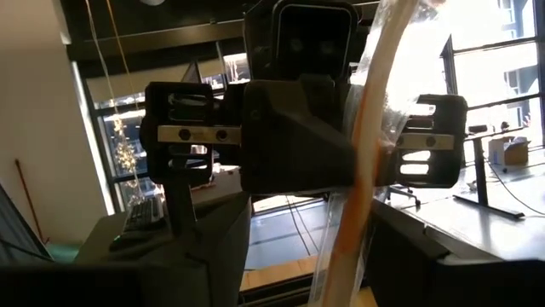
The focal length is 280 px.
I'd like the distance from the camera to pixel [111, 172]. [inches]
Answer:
Around 131.3 inches
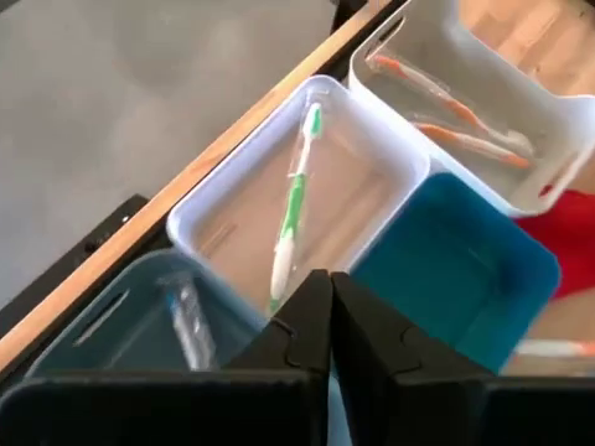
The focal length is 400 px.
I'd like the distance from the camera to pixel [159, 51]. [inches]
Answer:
Around 55.3 inches
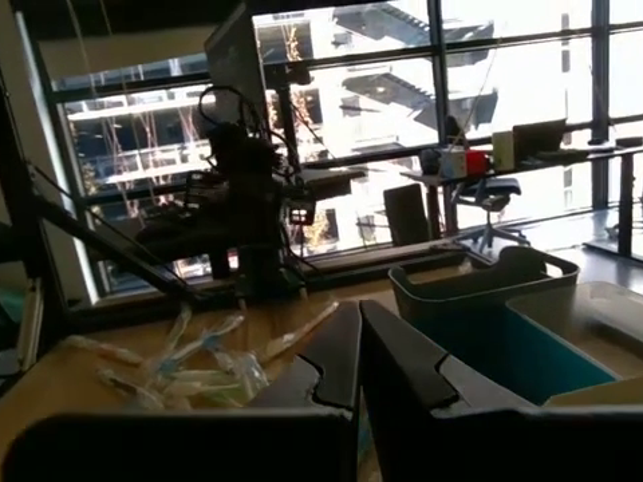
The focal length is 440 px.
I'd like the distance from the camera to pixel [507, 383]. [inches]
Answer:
Around 17.3 inches
